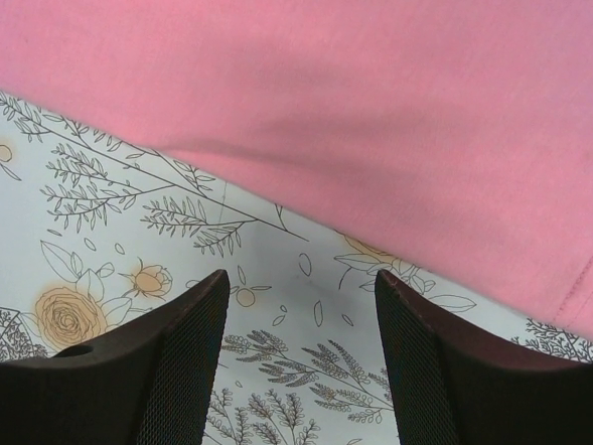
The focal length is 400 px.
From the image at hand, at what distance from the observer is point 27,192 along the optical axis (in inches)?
7.46

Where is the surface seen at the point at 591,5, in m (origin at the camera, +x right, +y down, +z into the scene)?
(0.102, -0.075, 0.134)

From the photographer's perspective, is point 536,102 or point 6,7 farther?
point 6,7

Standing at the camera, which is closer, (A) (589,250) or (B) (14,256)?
(A) (589,250)

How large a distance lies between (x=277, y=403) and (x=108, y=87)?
16.7cm

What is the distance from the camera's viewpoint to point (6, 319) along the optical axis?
8.34 inches

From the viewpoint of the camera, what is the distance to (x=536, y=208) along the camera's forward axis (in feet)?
0.506

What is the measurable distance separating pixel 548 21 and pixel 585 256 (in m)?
0.091

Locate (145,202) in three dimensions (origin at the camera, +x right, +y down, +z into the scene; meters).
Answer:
(-0.069, -0.009, 0.181)

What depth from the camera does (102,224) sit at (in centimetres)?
18.7

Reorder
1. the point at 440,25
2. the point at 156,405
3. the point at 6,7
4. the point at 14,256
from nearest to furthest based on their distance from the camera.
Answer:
the point at 156,405, the point at 440,25, the point at 6,7, the point at 14,256

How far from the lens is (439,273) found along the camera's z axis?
167 millimetres

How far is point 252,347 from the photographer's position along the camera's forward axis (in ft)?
0.629

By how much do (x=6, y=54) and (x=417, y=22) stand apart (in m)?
0.172

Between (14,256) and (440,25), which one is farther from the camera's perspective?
(14,256)

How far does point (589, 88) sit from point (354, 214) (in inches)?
3.82

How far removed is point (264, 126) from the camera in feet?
0.536

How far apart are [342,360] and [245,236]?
75mm

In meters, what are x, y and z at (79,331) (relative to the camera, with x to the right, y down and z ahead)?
(-0.113, 0.057, 0.206)

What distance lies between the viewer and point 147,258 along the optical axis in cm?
18.8

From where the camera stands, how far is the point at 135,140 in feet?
0.569

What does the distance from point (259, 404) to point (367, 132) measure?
0.143m

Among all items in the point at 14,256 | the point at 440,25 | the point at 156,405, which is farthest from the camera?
the point at 14,256
